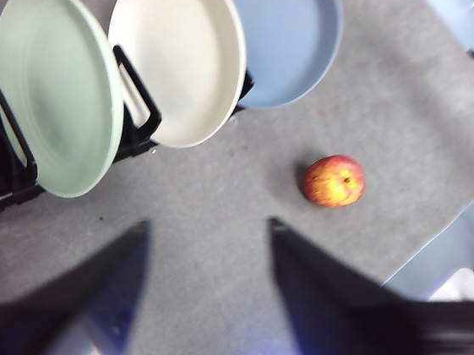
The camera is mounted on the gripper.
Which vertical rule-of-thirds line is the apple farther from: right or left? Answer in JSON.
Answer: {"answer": "left"}
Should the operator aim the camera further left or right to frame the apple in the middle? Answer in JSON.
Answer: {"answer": "right"}
